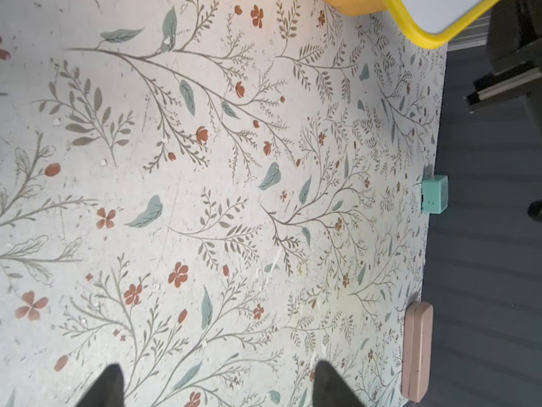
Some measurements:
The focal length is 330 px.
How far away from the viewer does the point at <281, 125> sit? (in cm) 30.8 centimetres
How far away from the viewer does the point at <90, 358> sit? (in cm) 17.7 centimetres
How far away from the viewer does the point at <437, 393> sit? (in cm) 77.6 centimetres
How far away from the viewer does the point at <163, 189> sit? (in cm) 20.8 centimetres
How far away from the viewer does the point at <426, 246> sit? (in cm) 80.2 centimetres
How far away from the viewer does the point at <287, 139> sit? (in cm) 31.7 centimetres
